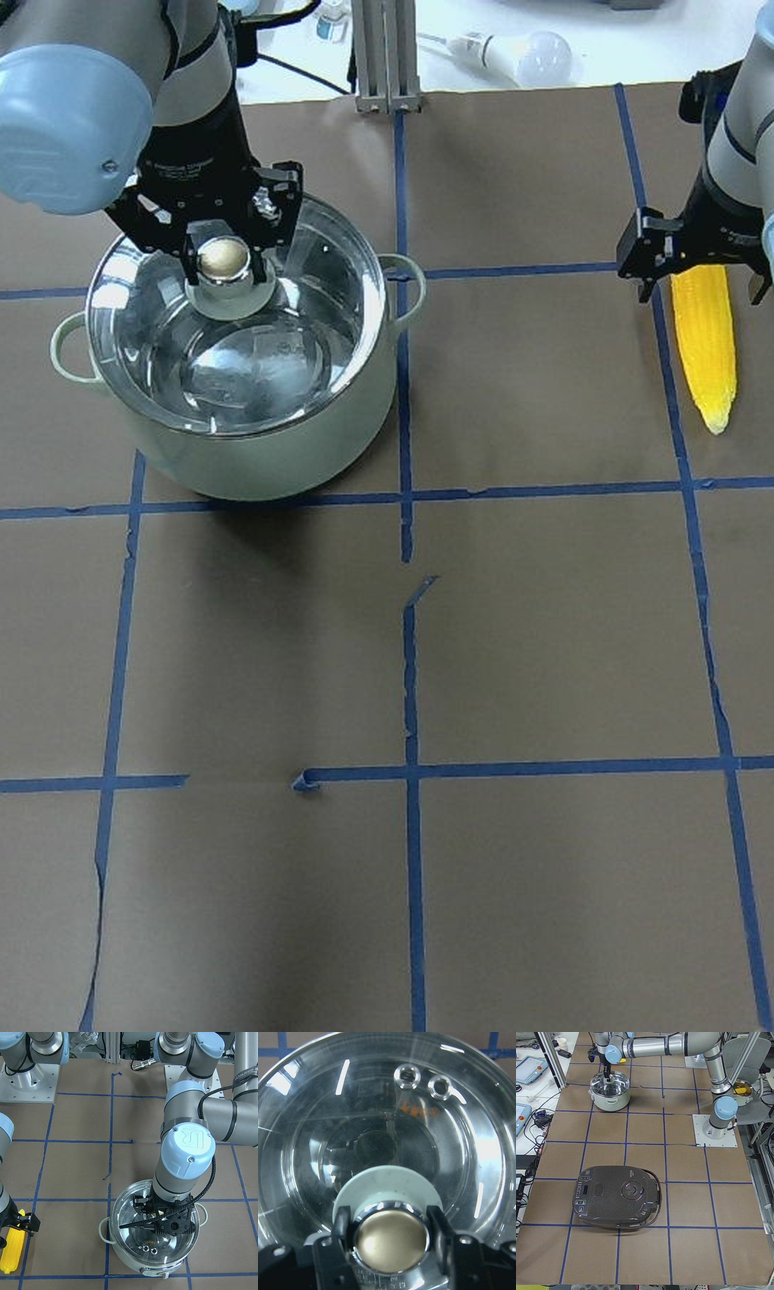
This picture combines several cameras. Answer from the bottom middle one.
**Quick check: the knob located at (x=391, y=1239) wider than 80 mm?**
nope

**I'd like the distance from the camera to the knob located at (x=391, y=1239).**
13.4 cm

